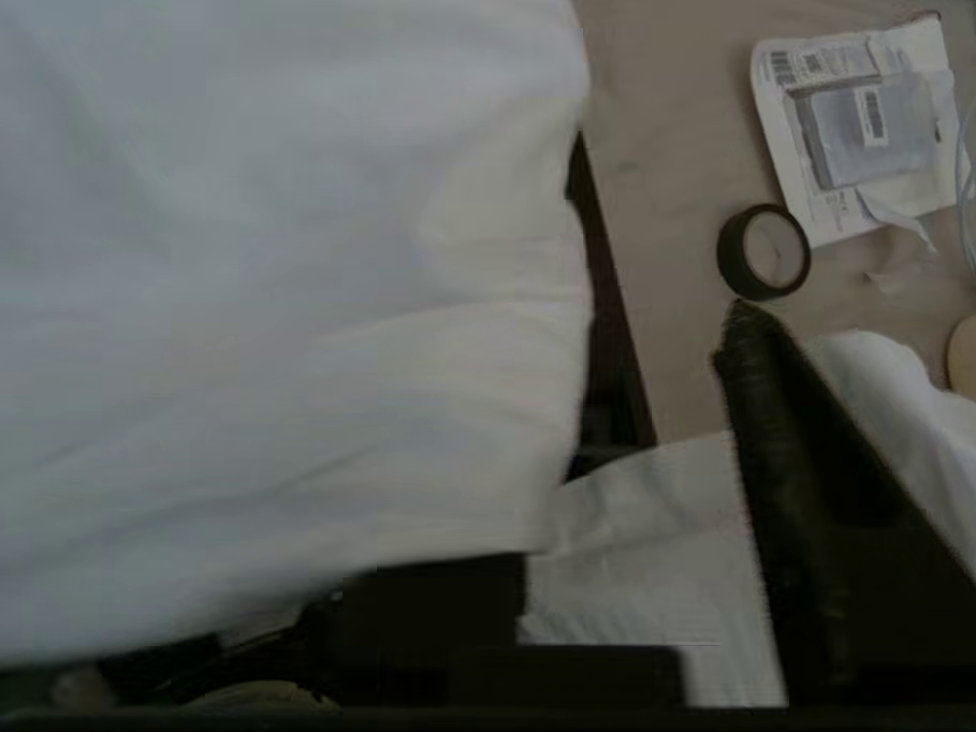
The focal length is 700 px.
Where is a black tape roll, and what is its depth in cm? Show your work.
Pixel: (767, 263)
Edge pixels: (742, 212), (783, 295)
Span in the image = sqrt((783 - 742)^2 + (295 - 212)^2) = 93 px
Actual span: about 5.3 cm
Depth = focal length * actual span / span in the image = 700 * 5.3 / 93 = 39.9 cm
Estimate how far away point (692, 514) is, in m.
0.344
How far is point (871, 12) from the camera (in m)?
0.488
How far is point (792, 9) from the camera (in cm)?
45.4
